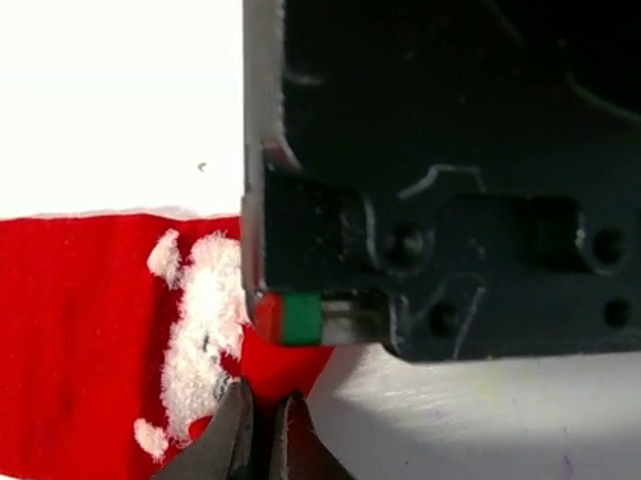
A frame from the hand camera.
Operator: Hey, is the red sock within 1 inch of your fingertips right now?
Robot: No
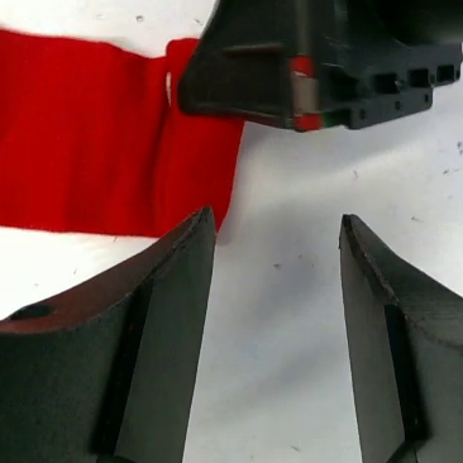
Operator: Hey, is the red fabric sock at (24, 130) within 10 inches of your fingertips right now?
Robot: Yes
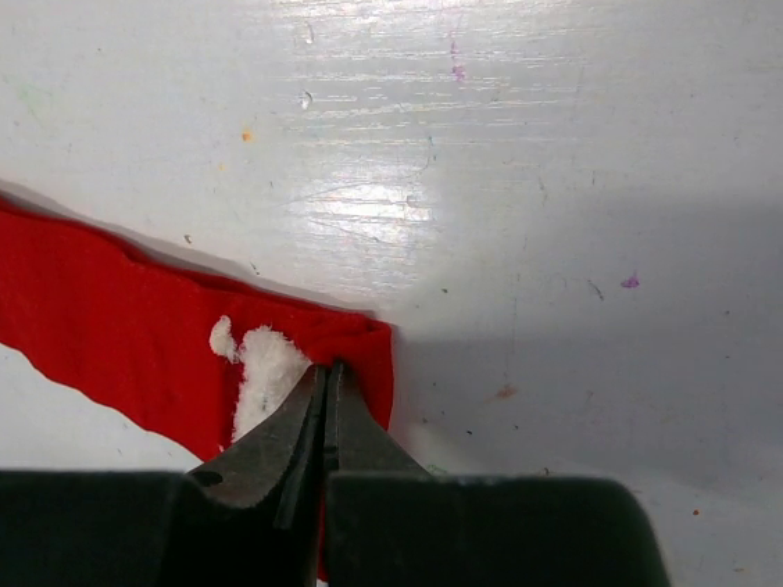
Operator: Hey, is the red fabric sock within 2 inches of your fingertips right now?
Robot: No
